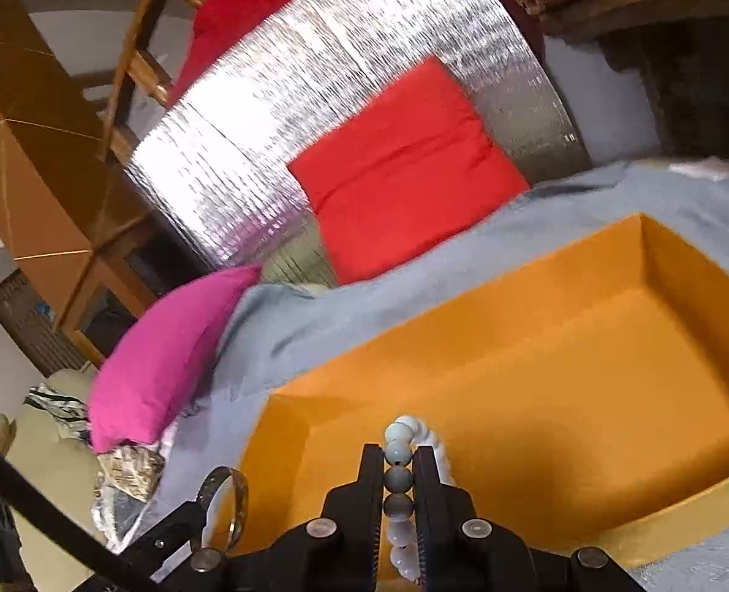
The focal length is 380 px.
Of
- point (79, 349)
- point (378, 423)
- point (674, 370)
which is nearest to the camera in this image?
point (674, 370)

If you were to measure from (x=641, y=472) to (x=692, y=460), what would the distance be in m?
0.03

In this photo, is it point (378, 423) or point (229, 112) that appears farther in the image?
point (229, 112)

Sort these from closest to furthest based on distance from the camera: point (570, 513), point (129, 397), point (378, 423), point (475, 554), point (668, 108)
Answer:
point (475, 554), point (570, 513), point (378, 423), point (129, 397), point (668, 108)

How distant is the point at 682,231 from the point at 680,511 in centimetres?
27.4

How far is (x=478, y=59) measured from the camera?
0.66 m

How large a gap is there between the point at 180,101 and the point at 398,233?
661mm

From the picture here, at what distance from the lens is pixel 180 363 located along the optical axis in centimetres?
51.2

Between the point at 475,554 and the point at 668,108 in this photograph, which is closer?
the point at 475,554

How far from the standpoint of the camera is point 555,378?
230mm

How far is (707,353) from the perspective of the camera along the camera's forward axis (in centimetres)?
15.4

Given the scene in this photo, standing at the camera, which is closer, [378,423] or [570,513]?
[570,513]

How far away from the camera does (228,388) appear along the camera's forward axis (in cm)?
54.8

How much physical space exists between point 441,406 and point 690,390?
0.19 meters

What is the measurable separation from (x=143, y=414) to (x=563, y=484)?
1.657 feet

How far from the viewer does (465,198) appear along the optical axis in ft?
2.01

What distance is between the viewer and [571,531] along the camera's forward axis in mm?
136

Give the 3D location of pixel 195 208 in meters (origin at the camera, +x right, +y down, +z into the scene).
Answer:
(-0.455, -0.250, 0.932)

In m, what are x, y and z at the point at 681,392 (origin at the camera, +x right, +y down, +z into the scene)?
(0.179, 0.047, 0.152)

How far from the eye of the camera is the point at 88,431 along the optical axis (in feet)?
2.46

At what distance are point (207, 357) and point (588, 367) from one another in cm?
53.6

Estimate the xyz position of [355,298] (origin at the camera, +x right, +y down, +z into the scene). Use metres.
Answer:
(-0.013, 0.004, 0.571)

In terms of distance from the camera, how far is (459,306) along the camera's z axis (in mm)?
275
